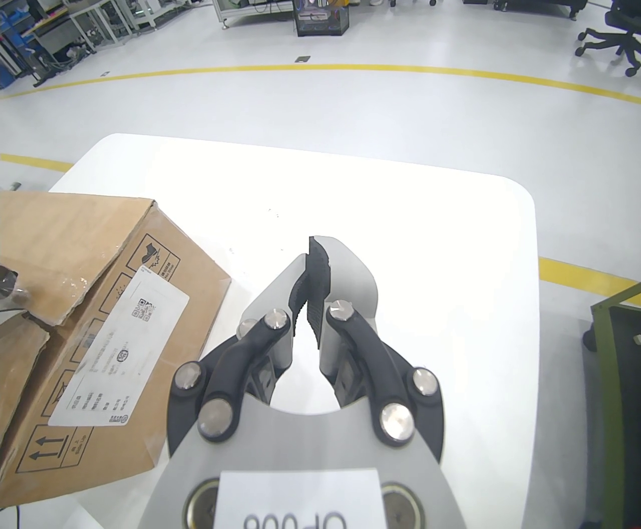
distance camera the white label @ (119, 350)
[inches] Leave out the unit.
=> 7.5
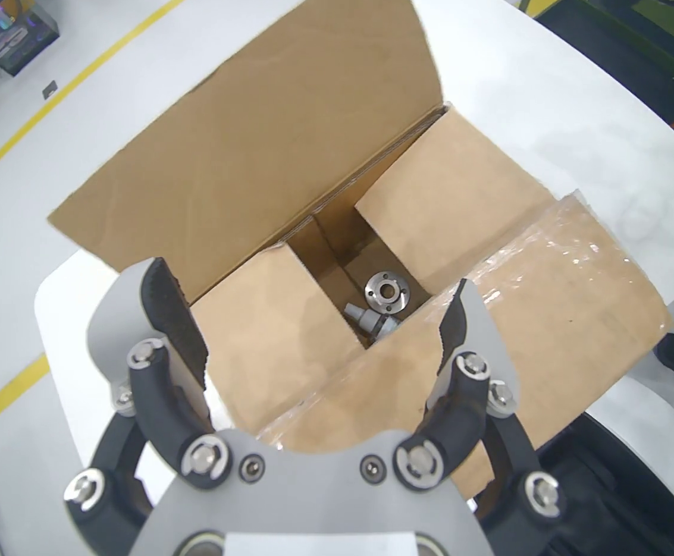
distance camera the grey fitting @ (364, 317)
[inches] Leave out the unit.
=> 14.1
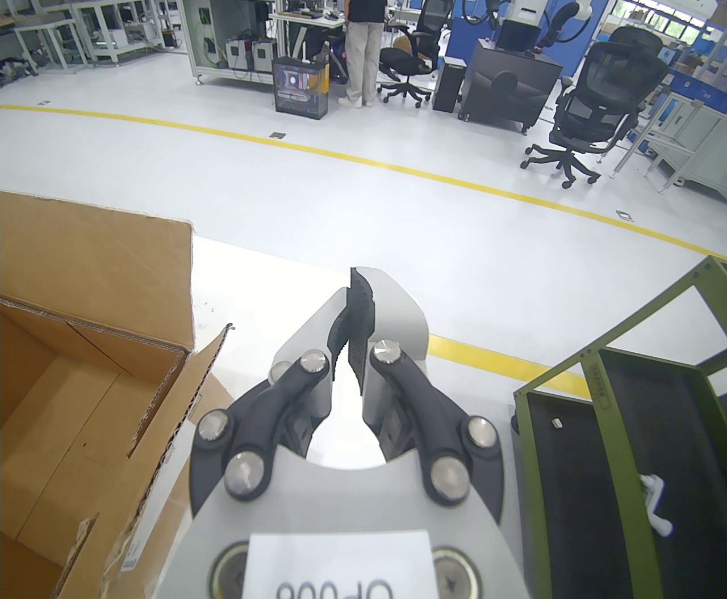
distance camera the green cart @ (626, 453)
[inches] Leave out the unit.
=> 19.6
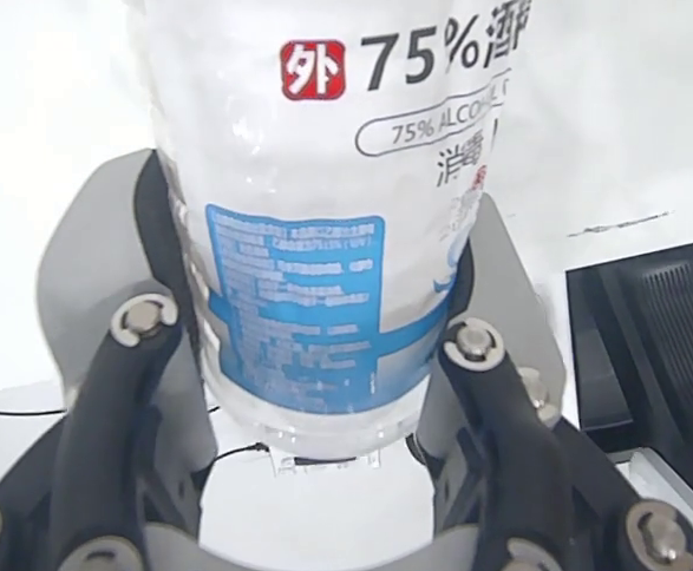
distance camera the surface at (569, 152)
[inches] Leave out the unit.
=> 7.4
